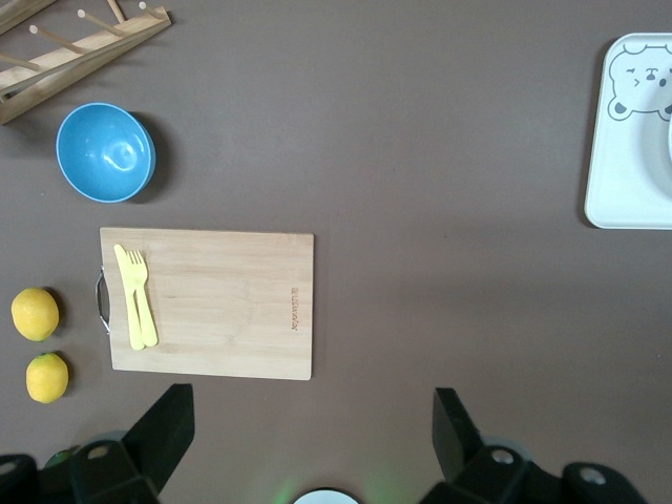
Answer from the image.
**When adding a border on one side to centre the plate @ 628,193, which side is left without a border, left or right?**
Left

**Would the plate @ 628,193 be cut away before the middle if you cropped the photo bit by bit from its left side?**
No

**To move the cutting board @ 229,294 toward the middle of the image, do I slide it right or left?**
Right

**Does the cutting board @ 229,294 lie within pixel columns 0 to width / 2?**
Yes

